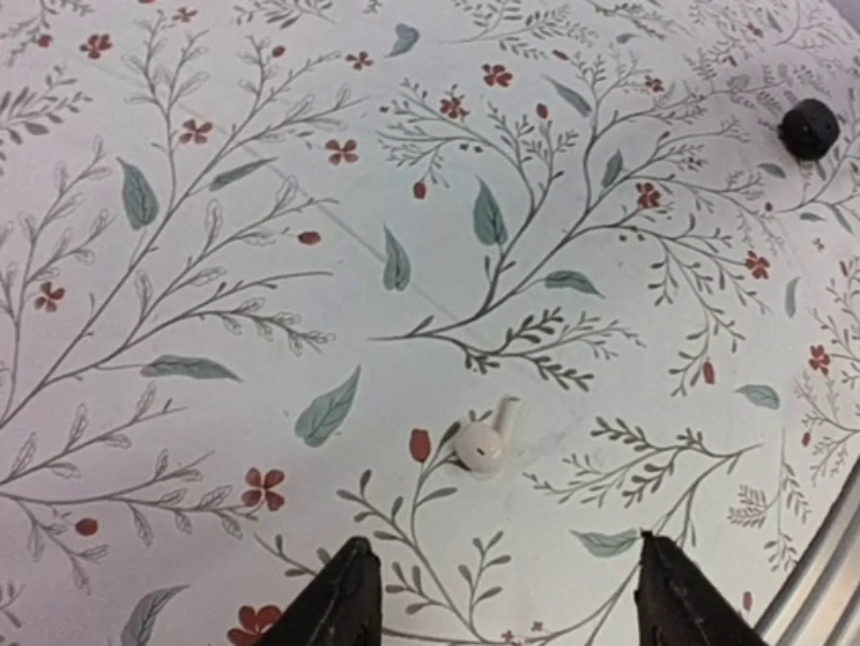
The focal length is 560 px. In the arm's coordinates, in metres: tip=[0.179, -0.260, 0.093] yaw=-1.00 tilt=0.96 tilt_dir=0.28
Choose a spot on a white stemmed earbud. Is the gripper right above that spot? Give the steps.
White stemmed earbud: at (483, 443)
Where the gripper would land: (412, 549)
Error right in the picture ≈ 0.020 m
Error up in the picture ≈ 0.036 m
Picture right, in the arm's axes = (cos(yaw), sin(yaw)) = (cos(-1.00), sin(-1.00)) = (0.540, -0.841)
Picture up, in the arm's axes = (-sin(yaw), cos(yaw)) = (0.841, 0.540)
Move = error right × picture right + error up × picture up = 0.020 × (0.540, -0.841) + 0.036 × (0.841, 0.540) = (0.041, 0.003) m
Goal = tip + move = (0.179, -0.260) + (0.041, 0.003) = (0.220, -0.257) m
Distance to move = √(0.041² + 0.003²) = 0.041 m
Lined up (within 0.02 m)? 0.041 ≥ 0.02, so no
